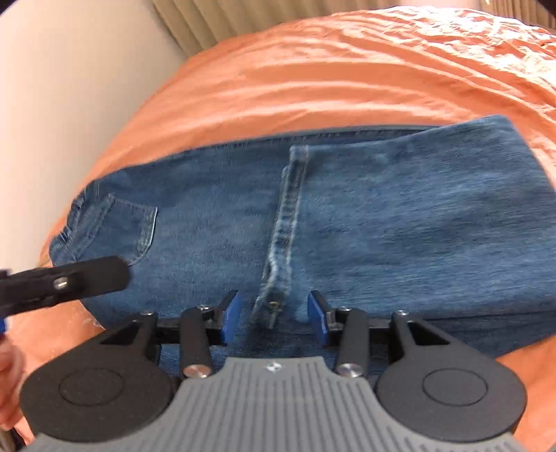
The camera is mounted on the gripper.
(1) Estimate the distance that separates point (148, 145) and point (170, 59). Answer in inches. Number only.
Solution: 56.1
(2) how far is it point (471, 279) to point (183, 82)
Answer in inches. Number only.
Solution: 31.2
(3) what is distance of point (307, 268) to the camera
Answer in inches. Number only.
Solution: 7.5
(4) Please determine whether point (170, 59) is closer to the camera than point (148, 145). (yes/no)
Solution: no
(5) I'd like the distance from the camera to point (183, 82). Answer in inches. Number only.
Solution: 25.1
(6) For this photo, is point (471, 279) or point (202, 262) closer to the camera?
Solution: point (471, 279)
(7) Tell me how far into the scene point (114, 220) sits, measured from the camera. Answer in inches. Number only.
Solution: 12.6
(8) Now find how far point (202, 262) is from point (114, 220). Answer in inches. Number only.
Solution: 7.4
